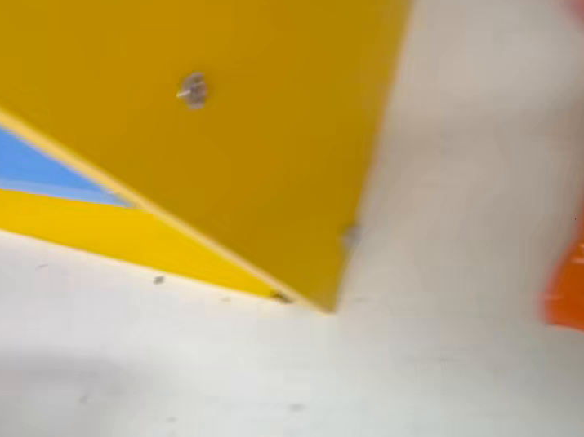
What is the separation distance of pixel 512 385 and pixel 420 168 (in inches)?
3.71

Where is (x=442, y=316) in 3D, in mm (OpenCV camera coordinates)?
(57, 39, 259)

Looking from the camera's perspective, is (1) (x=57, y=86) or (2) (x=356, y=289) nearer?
(1) (x=57, y=86)

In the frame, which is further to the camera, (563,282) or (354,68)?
(354,68)

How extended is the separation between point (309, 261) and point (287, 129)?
0.058 m

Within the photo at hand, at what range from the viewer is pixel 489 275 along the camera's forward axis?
257 millimetres

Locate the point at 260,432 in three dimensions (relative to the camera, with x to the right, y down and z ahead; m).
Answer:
(-0.018, 0.096, 0.271)

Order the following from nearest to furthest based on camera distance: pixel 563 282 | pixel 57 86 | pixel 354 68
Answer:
pixel 57 86 → pixel 563 282 → pixel 354 68

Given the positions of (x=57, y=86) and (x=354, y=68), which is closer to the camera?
(x=57, y=86)

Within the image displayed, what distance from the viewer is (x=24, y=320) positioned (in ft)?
1.197

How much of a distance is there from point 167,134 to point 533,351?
0.536 ft

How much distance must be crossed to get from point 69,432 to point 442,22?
295 mm

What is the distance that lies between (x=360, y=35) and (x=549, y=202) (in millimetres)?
98

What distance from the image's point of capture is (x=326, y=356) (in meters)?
0.271

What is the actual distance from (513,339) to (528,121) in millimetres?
87

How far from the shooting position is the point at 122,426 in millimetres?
302

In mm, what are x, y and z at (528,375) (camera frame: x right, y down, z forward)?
(82, 55, 241)

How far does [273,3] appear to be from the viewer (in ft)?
0.658

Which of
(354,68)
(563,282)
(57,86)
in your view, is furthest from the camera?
(354,68)

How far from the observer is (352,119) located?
268 millimetres

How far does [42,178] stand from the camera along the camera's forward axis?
0.580ft

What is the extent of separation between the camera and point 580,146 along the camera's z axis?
10.30 inches

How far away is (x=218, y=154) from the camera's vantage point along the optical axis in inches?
7.09
